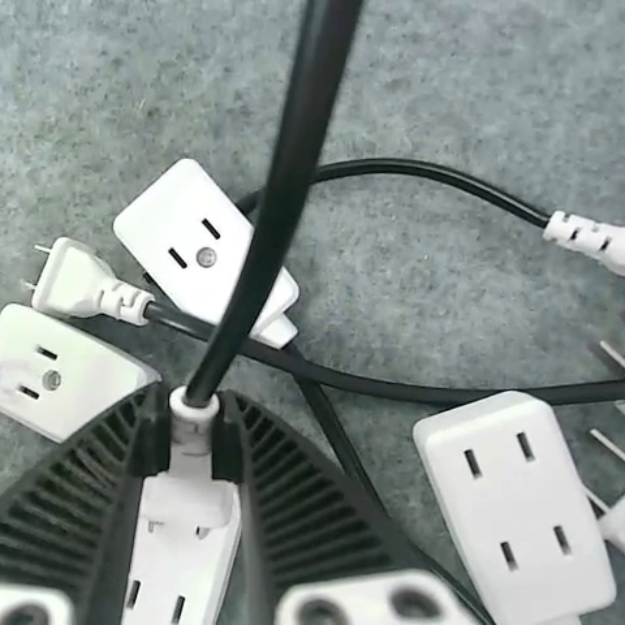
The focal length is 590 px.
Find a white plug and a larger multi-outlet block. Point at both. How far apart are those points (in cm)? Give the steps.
White plug: at (190, 406), depth: about 12.1 cm
Larger multi-outlet block: at (520, 503), depth: about 13.3 cm
Gap in the image plane: about 7.7 cm
Depth gap = 13.3 - 12.1 = 1.2 cm
Total distance = sqrt(gap in the image plane^2 + depth gap^2) = sqrt(7.7^2 + 1.2^2) = 7.8 cm
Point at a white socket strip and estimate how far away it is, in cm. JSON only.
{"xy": [180, 547], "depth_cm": 14.9}
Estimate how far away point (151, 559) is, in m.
0.15
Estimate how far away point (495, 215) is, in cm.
16.8
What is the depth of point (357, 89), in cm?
18.5
